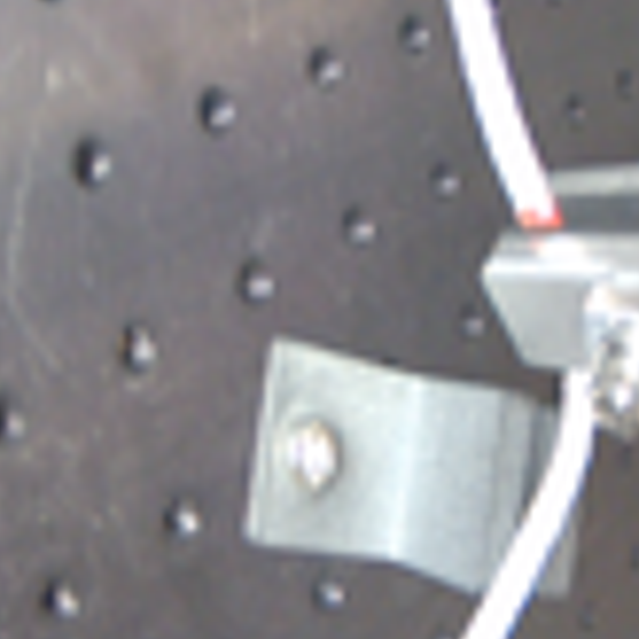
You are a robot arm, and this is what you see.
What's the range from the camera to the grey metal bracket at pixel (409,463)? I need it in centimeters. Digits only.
16.5
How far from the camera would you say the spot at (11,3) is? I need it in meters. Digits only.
0.122
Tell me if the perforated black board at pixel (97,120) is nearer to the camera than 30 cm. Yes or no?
Yes
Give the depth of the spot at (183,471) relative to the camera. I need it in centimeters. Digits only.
14.2
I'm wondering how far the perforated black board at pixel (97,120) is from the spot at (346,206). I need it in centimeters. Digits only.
5.1
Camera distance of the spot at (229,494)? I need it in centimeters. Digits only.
14.7
